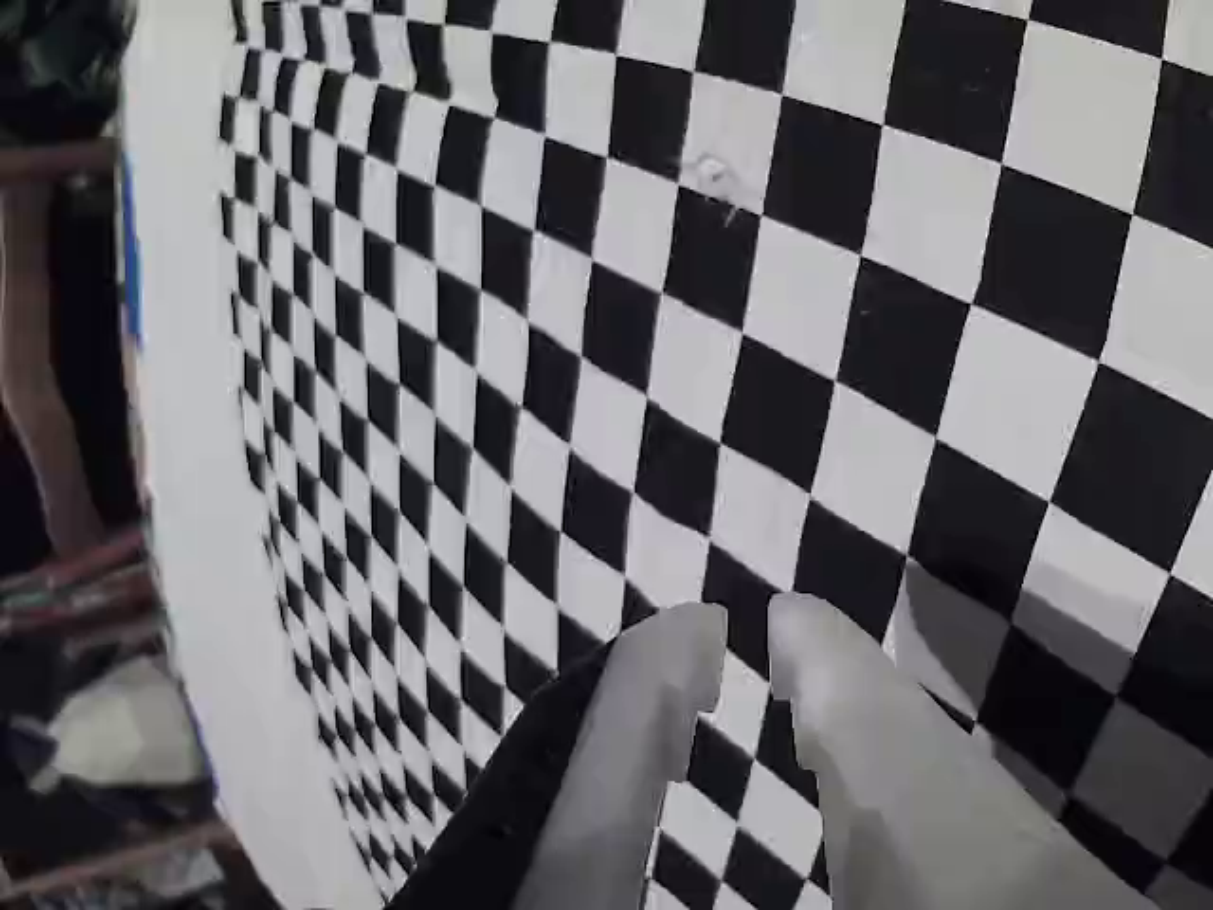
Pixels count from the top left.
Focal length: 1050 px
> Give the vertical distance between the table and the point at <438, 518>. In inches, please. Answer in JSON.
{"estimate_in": 0.0}
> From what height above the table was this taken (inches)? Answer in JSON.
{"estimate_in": 4.7}
